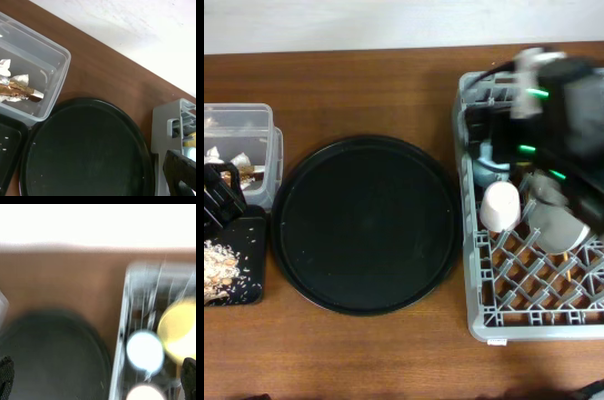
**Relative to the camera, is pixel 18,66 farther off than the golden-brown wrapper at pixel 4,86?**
Yep

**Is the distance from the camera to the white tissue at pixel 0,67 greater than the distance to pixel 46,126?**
Nope

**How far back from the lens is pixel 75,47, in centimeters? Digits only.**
56.6

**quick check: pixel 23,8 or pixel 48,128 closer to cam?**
pixel 48,128

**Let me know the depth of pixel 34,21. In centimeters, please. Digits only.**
52.2

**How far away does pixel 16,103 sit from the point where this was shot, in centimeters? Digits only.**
39.6

